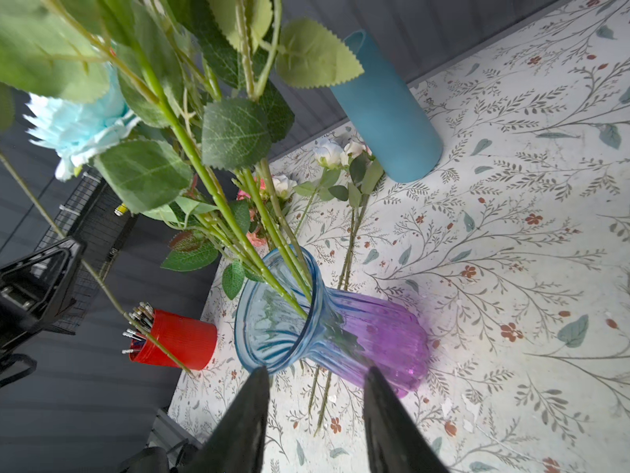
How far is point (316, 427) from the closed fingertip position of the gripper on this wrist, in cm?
36.3

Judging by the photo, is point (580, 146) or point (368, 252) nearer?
point (580, 146)

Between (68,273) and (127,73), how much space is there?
0.263m

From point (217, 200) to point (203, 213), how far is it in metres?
0.061

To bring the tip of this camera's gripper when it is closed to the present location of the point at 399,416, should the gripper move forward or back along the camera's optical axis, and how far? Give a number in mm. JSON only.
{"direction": "back", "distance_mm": 26}

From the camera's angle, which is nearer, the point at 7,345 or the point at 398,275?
the point at 7,345

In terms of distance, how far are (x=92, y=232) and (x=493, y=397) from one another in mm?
774

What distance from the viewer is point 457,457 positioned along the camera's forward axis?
0.897 ft

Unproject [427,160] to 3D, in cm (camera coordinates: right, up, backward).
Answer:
(17.5, 11.1, -41.1)

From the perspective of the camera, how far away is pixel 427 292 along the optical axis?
36.0cm

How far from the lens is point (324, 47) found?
0.405ft

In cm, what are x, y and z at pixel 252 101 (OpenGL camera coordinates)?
(-3.0, 6.2, -12.8)

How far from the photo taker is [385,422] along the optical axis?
68mm

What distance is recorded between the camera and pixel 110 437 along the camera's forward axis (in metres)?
0.642

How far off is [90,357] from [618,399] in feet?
2.923

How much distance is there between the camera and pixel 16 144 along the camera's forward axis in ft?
1.893

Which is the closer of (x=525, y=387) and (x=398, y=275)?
(x=525, y=387)

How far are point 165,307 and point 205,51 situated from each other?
2.574ft

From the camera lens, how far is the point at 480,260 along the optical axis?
331mm

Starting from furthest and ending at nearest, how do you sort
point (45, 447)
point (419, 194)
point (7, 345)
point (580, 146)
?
point (45, 447) → point (419, 194) → point (580, 146) → point (7, 345)

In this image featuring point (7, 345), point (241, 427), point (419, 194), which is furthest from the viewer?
point (419, 194)

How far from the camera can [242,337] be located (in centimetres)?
23.3

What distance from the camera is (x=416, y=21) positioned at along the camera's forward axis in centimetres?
48.6

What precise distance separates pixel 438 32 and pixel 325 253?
0.451 meters

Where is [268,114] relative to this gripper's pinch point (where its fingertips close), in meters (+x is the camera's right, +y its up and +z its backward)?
(-0.026, 0.115, -0.057)

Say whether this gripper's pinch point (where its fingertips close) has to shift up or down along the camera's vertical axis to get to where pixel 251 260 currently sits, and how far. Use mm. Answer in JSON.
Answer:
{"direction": "up", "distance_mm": 29}

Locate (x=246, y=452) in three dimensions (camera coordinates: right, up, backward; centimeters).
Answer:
(-1.7, -5.1, -6.8)
